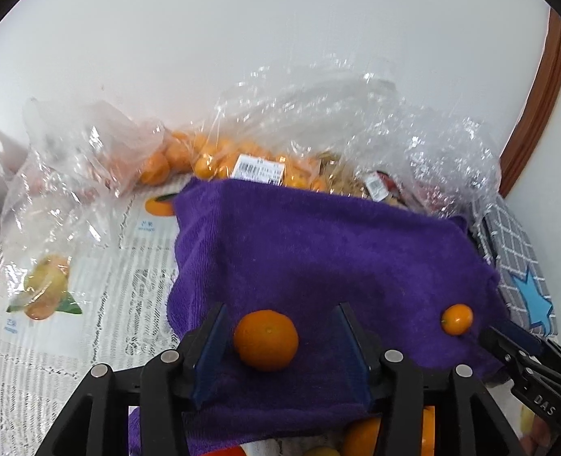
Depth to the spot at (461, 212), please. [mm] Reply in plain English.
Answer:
The distance from the camera to the spot at (461, 212) is 328 mm.
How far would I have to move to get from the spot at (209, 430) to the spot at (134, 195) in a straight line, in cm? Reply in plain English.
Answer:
As the crow flies, the spot at (209, 430) to the spot at (134, 195) is 24 cm.
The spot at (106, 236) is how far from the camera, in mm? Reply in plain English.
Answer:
In this image, the depth of the spot at (106, 236) is roughly 196 mm.
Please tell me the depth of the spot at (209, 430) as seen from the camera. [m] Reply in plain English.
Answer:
The z-distance from the camera to the spot at (209, 430) is 0.09 m.
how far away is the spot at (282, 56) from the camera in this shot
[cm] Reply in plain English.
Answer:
Looking through the camera, the spot at (282, 56) is about 29 cm away.
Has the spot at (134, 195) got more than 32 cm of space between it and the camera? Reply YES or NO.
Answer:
NO.
